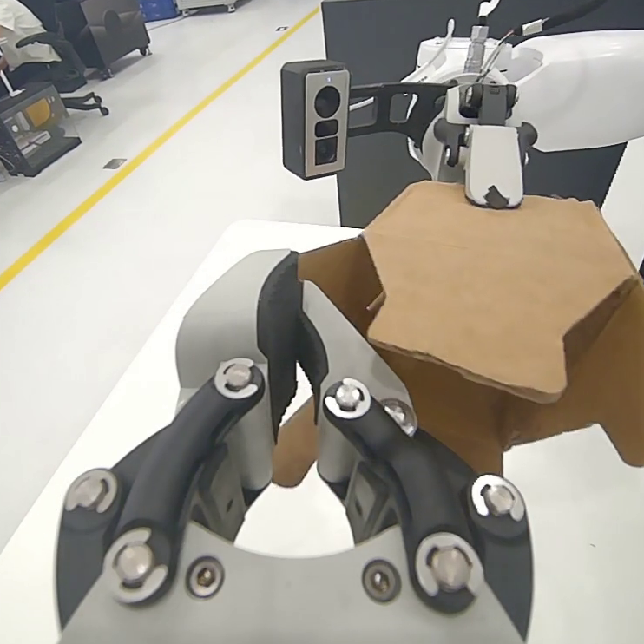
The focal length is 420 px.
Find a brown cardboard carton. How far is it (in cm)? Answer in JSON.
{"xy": [520, 326], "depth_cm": 10.4}
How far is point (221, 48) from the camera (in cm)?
395.5
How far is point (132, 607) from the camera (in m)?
0.054
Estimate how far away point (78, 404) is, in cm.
133.0
